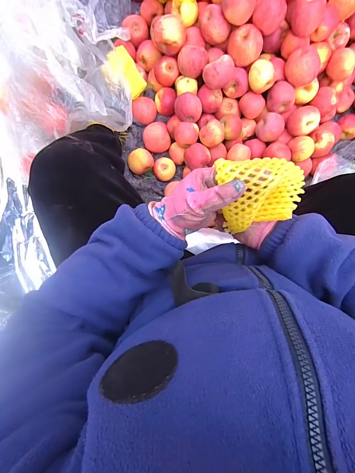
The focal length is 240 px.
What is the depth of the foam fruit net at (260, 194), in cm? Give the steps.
Edges: (215, 181), (304, 181)
True size ≈ 10.3 cm
Size in the image = 304 - 215 = 89 px
Depth = focal length * true size / size in the image = 240 * 10.3 / 89 = 27.8 cm
